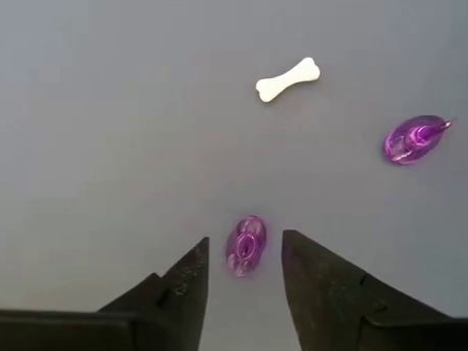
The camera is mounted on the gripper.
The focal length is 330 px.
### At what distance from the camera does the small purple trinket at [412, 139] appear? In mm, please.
The camera is 122mm from the small purple trinket at [412, 139].

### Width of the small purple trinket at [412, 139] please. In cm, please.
It measures about 1.4cm.

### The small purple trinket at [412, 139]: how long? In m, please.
Maybe 0.024m.

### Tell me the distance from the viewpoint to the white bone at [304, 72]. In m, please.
About 0.130m from the camera.

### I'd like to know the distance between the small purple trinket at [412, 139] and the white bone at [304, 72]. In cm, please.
Looks like 4.7cm.

